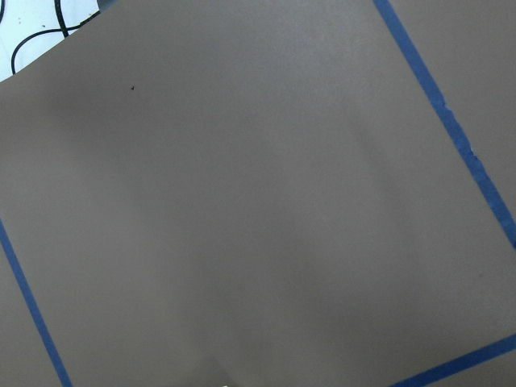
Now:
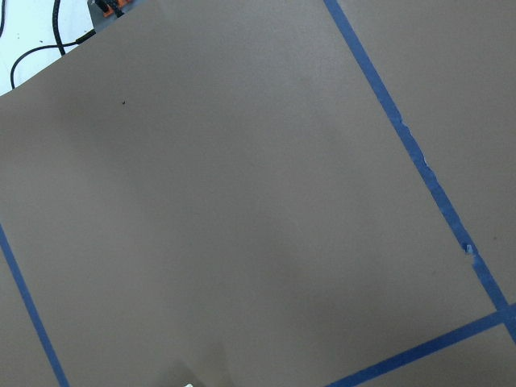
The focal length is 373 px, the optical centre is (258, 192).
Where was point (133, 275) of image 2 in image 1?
[144, 276]
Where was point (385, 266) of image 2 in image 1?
[425, 267]
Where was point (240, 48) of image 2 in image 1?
[260, 26]
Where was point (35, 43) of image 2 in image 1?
[37, 28]
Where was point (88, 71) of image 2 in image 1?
[93, 54]
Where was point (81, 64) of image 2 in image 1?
[86, 46]
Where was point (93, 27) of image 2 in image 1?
[98, 9]
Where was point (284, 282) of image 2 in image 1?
[310, 285]
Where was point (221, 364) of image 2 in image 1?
[241, 373]
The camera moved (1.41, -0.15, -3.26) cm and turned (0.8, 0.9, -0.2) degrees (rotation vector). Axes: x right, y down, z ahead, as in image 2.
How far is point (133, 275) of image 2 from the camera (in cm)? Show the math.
In image 1: (144, 276)
Lens distortion: small
Without the rotation = (144, 276) rotated by (-0.8, -0.9, 0.2) degrees = (137, 282)
Disparity in y = 282 - 275 = 7 px, too small to triangulate
Depth by eye ≈ 36.2 cm
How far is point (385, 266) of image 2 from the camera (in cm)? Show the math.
In image 1: (425, 267)
Lens distortion: small
Without the rotation = (425, 267) rotated by (-0.8, -0.9, 0.2) degrees = (418, 272)
Disparity in x = 418 - 385 = 33 px
Pixels from centre = 418 - 258 = 160 px
Depth = (focal length × move right - pixels from centre × move ahead) / disparity = (373 × 1.41 - 160 × (-3.26)) / 33 = (525.93 - (-521.6)) / 33 = 1047.53 / 33 = 31.7 cm
